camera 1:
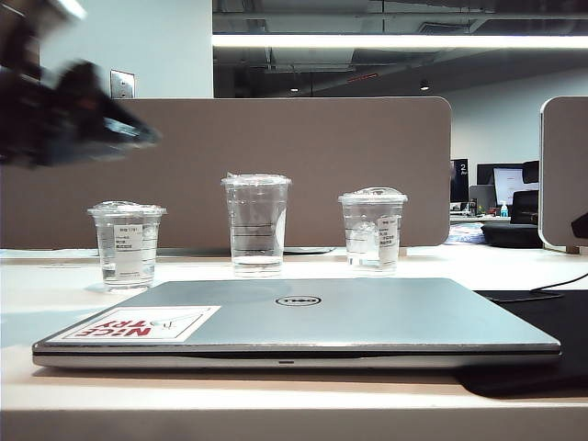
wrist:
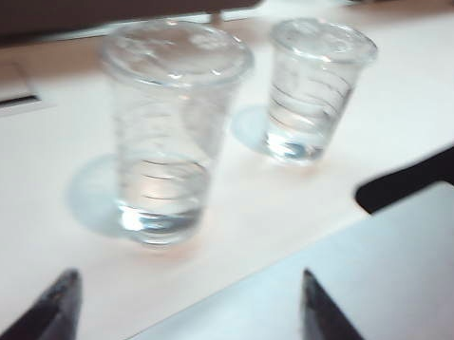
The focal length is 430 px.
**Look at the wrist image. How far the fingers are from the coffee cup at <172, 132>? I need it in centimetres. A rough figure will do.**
17

